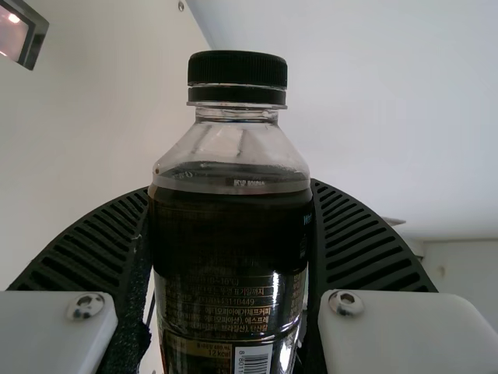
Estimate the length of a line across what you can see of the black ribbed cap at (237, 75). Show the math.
Real size: about 1.6 cm
Edge pixels: (236, 101), (238, 51)
Apparent size = sqrt((238 - 236)^2 + (101 - 51)^2) = 50 px
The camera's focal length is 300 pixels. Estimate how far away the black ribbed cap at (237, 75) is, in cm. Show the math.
Distance from the camera = focal length * real size / apparent size = 300 * 1.6 / 50 = 9.6 cm
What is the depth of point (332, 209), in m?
0.106
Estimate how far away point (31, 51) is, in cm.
27.3
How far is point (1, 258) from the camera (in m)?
0.284
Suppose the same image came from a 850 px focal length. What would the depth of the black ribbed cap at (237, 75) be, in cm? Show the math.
Distance from the camera = focal length * real size / apparent size = 850 * 1.6 / 50 = 27.2 cm
